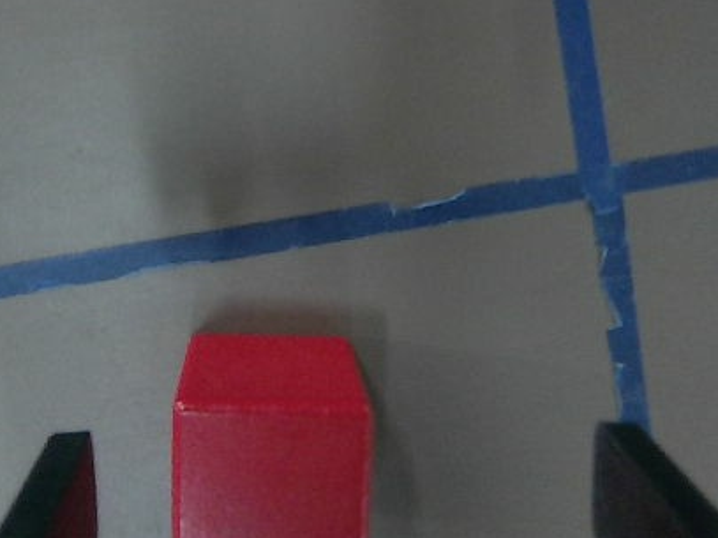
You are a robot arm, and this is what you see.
Q: Does the end effector have to travel left to line up with the red block at pixel (272, 418)?
A: yes
